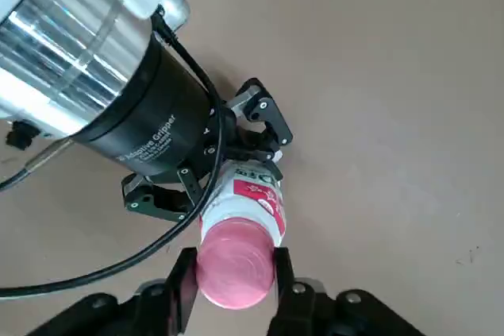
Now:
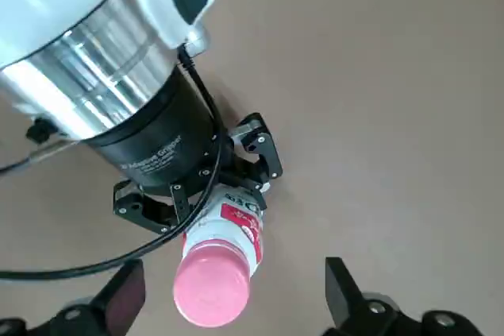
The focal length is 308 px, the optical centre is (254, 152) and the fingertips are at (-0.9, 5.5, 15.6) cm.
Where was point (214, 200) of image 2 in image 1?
[225, 178]
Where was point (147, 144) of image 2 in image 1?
[139, 130]
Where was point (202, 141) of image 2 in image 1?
[200, 118]
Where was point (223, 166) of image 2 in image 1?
[228, 141]
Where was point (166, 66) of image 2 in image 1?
[140, 39]
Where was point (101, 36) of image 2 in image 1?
[54, 11]
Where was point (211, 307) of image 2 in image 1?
[237, 288]
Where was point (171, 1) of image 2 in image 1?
out of view
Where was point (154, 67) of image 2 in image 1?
[126, 41]
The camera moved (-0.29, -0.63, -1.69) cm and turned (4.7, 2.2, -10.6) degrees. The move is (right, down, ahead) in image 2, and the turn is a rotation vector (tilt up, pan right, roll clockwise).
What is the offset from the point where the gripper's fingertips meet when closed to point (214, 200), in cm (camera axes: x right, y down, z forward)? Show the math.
Same point in image 1: (225, 178)
Lens distortion: small
Without the rotation = (225, 178) rotated by (-4.7, -2.2, 10.6) degrees = (206, 197)
Shift in x = 206 - 214 = -8 px, too small to triangulate
Estimated depth ≈ 23.7 cm
Right of the camera = (x - centre x) × depth / focal length = (214 - 254) × 23.7 / 308 = -3.1 cm
Down from the camera = (y - centre y) × depth / focal length = (200 - 152) × 23.7 / 308 = 3.7 cm
Offset = (right, down, depth) - fingertips = (-3.1, 3.7, 23.7) - (-0.9, 5.5, 15.6) = (-2.2, -1.8, 8.1) cm
Between the fingers? no
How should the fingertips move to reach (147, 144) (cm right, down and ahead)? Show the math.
Same point in image 1: (139, 130)
Lens distortion: small
Without the rotation = (139, 130) rotated by (-4.7, -2.2, 10.6) degrees = (130, 133)
Shift in x = 130 - 147 = -17 px
Pixels from centre = 130 - 254 = -124 px
Depth = (focal length × move right - pixels from centre × move ahead) / shift = (308 × (-0.29) - (-124) × (-1.69)) / (-17) = (-89.32 - 209.56) / (-17) = -298.88 / (-17) = 17.6 cm
Right of the camera = (x - centre x) × depth / focal length = (147 - 254) × 17.6 / 308 = -6.1 cm
Down from the camera = (y - centre y) × depth / focal length = (144 - 152) × 17.6 / 308 = -0.5 cm
Offset = (right, down, depth) - fingertips = (-6.1, -0.5, 17.6) - (-0.9, 5.5, 15.6) = (-5.2, -6.0, 2.0) cm
Between the fingers? no
